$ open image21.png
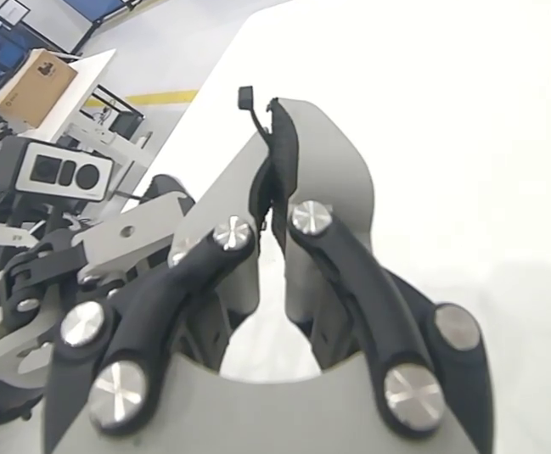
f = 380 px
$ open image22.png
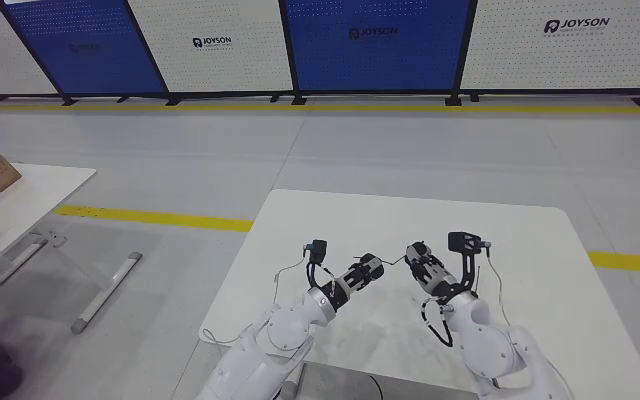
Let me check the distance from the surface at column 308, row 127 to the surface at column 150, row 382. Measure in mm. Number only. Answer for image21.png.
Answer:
68
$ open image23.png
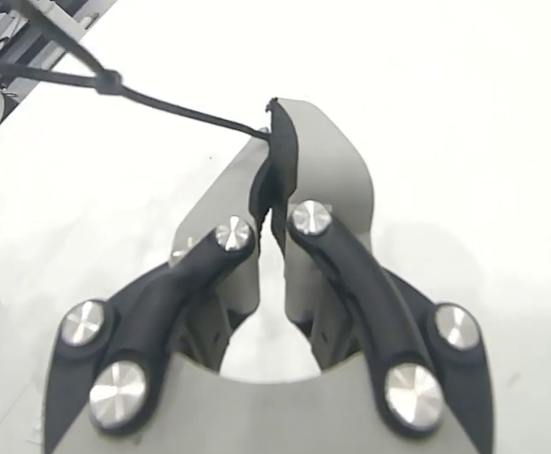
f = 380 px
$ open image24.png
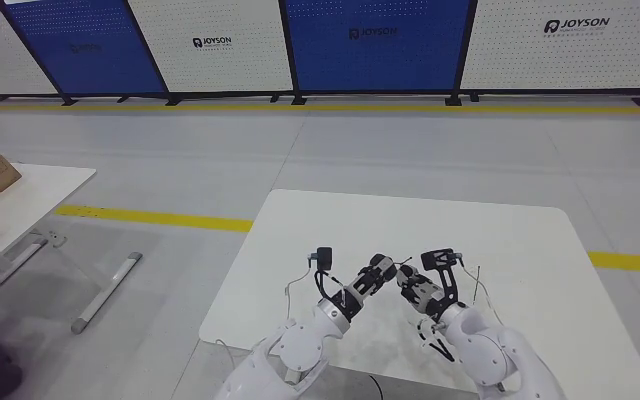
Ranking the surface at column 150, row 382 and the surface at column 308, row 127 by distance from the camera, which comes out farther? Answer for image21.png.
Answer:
surface at column 308, row 127
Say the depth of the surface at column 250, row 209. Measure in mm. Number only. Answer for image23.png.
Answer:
102
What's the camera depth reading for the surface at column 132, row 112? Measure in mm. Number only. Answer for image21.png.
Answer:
2620
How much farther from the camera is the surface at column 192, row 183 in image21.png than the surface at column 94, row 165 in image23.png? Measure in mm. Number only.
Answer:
155
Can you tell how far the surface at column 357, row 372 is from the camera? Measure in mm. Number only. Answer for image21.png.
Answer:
72
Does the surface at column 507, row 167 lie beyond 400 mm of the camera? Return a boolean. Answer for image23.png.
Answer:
false
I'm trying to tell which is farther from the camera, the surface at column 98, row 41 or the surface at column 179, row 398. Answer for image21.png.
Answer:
surface at column 98, row 41
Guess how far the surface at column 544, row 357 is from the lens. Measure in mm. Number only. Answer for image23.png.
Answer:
176
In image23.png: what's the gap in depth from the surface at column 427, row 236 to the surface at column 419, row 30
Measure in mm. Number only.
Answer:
32
